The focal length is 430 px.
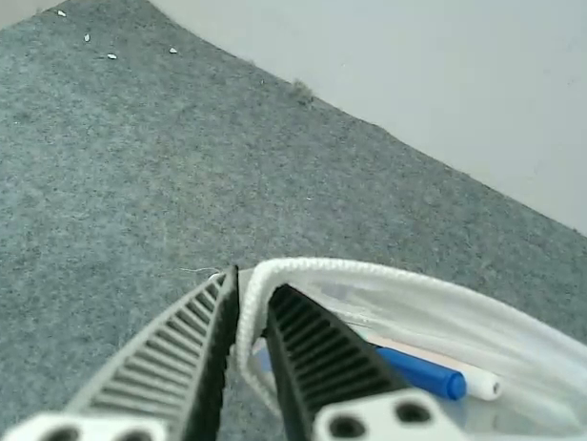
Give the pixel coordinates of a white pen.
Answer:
(482,384)

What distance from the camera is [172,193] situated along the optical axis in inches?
13.17

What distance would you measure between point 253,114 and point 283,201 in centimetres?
10.8

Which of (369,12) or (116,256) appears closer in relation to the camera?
(116,256)

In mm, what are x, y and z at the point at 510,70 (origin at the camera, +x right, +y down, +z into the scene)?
(183, -127, 368)

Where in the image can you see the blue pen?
(417, 371)

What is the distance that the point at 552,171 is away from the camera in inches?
14.99

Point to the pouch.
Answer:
[435,302]

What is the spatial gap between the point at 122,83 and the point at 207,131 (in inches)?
3.74

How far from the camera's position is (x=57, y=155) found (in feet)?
1.10

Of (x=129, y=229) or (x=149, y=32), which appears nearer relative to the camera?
(x=129, y=229)

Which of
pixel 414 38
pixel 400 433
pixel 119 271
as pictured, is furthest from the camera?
pixel 414 38

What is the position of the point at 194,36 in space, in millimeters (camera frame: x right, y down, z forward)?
(-107, -198, 468)

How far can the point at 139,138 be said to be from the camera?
36.1cm

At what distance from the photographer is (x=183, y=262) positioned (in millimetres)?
300

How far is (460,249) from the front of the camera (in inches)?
14.14

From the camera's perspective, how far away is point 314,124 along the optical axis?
421 mm

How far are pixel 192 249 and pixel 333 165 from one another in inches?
6.04

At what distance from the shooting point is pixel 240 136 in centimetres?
38.8

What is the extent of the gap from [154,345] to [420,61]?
0.38 metres
